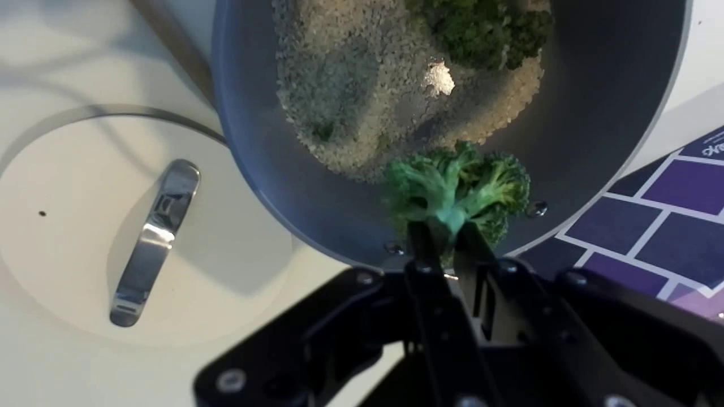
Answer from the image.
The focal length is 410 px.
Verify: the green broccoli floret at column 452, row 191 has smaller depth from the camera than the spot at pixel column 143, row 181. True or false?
True.

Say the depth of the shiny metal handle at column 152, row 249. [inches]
I'd estimate 11.6 in.

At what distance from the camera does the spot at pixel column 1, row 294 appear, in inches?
I'd say 12.9 in.

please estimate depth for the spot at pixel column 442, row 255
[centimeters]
I'd estimate 16.3 cm.

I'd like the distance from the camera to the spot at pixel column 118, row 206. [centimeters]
It's 29.4 cm away.

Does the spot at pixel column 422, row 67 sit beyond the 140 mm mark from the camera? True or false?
True.

